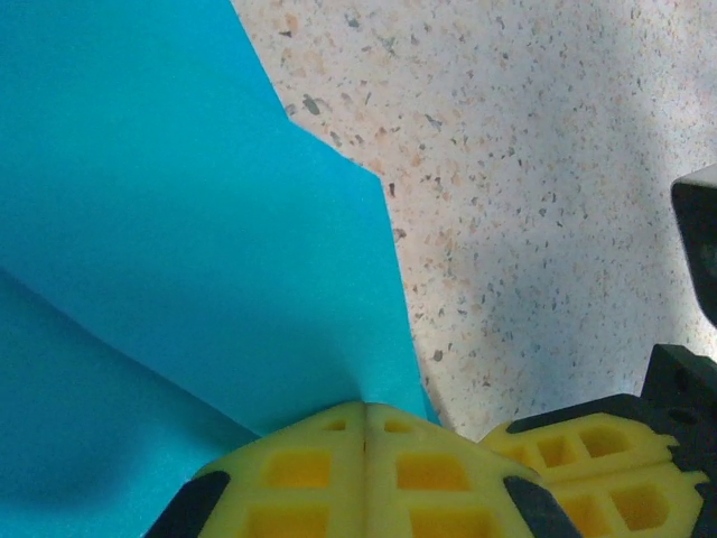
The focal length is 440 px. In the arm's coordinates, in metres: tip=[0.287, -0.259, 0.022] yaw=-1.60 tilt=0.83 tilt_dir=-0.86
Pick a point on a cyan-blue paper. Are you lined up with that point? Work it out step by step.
Cyan-blue paper: at (195, 232)
Spot straight below the gripper: (333, 416)
Error right in the image ≈ -0.036 m
Error up in the image ≈ 0.040 m
Image right, in the arm's axes = (cos(yaw), sin(yaw)) = (cos(-1.60), sin(-1.60)) = (-0.029, -1.000)
Image up, in the arm's axes = (-sin(yaw), cos(yaw)) = (1.000, -0.029)
Move = error right × image right + error up × image up = -0.036 × (-0.029, -1.000) + 0.040 × (1.000, -0.029) = (0.041, 0.035) m
Target = tip + move = (0.287, -0.259) + (0.041, 0.035) = (0.328, -0.224) m
Length of the move = √(0.041² + 0.035²) = 0.054 m
Lined up (within 0.02 m)? 0.054 ≥ 0.02, so no
